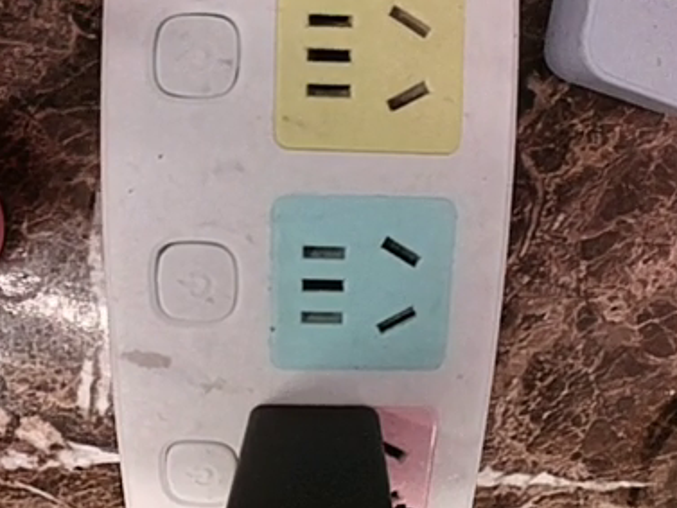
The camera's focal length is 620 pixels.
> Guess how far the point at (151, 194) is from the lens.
10.9 cm
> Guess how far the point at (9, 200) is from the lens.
13.8 cm
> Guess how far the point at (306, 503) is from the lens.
8.7 cm
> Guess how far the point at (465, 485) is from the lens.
12.6 cm
